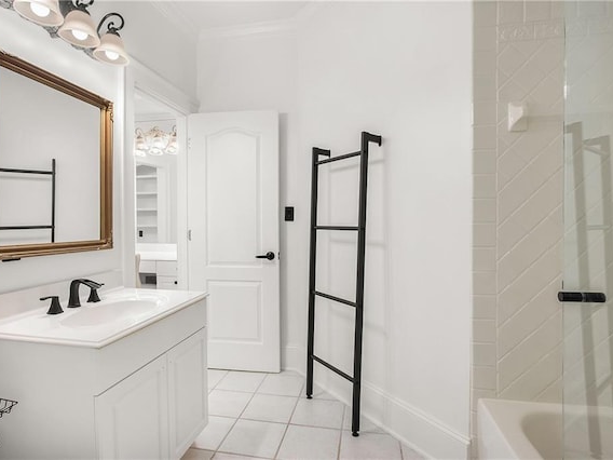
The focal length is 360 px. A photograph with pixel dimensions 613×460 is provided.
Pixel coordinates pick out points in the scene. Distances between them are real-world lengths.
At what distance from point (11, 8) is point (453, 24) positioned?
189 centimetres

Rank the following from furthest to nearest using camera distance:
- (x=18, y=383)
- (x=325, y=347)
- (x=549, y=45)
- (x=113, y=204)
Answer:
(x=325, y=347), (x=113, y=204), (x=549, y=45), (x=18, y=383)

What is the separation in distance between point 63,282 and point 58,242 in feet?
0.62

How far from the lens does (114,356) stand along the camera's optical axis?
1.23m

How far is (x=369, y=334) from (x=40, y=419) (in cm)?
164

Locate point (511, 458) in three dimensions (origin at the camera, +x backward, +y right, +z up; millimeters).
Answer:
(-1232, 684, -764)

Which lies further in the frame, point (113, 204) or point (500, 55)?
point (113, 204)

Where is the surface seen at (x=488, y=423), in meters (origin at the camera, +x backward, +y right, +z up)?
(-1.49, 0.74, -0.79)

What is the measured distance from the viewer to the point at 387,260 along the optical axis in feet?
6.88

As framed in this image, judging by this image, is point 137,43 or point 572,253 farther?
point 137,43

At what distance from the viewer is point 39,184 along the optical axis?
5.12 ft

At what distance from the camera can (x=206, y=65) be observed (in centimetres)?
305

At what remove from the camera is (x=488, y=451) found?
4.79 ft

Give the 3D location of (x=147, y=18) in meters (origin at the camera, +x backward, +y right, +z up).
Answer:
(-2.35, -1.05, 1.38)

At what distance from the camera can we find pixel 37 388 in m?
1.18

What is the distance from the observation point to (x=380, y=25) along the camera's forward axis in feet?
6.99

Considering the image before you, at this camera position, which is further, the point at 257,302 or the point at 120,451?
the point at 257,302

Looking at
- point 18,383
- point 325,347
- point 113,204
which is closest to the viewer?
point 18,383

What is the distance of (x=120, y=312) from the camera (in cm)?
173

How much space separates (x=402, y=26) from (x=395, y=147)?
652 millimetres

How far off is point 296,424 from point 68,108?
2.08 meters

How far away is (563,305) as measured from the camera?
1.38 metres

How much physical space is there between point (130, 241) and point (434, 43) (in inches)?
78.9
